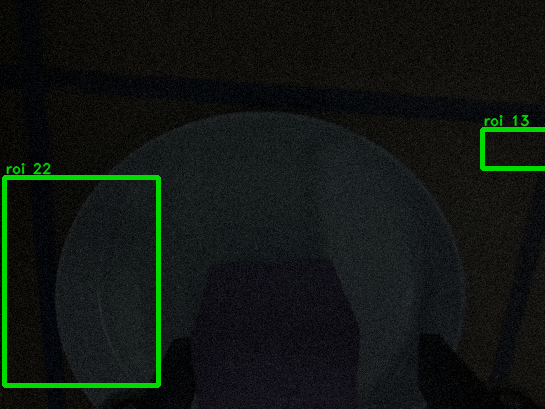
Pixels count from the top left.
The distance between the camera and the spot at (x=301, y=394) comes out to 15 cm.
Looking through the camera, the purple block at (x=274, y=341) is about 14 cm away.
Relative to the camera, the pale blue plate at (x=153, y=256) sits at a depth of 20 cm.
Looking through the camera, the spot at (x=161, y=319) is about 20 cm away.
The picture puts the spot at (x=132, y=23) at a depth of 18 cm.
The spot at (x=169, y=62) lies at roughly 18 cm from the camera.
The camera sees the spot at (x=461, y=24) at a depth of 18 cm.
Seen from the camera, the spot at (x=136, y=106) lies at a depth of 18 cm.
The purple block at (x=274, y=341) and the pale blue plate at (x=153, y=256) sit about 8 cm from each other.
